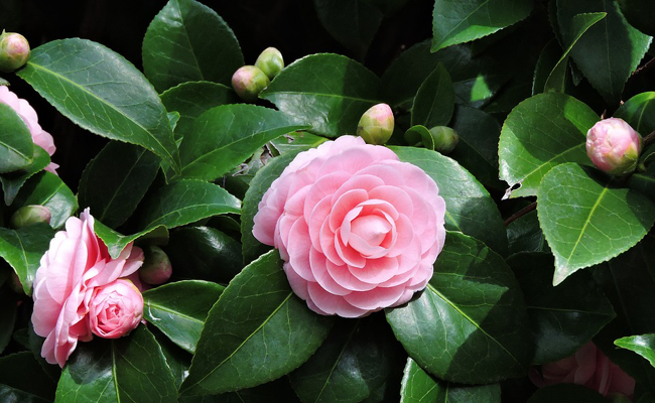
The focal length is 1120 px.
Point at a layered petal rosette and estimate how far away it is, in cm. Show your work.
Location: (354, 227)
Edges: (267, 190), (432, 261)
Apparent size = sqrt((432 - 267)^2 + (261 - 190)^2) = 180 px
Physical size ≈ 7.4 cm
Distance from the camera = focal length * physical size / apparent size = 1120 * 7.4 / 180 = 46.0 cm
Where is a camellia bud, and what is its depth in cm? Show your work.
Location: (614, 146)
Edges: (595, 124), (634, 169)
Apparent size = sqrt((634 - 595)^2 + (169 - 124)^2) = 60 px
Physical size ≈ 2.6 cm
Distance from the camera = focal length * physical size / apparent size = 1120 * 2.6 / 60 = 48.5 cm
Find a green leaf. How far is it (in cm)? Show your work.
Location: (101, 95)
Edges: (32, 50), (175, 145)
Apparent size = sqrt((175 - 32)^2 + (145 - 50)^2) = 172 px
Physical size ≈ 8.0 cm
Distance from the camera = focal length * physical size / apparent size = 1120 * 8.0 / 172 = 52.1 cm
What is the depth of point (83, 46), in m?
0.543
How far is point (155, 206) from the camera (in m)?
0.537
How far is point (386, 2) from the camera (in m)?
0.586
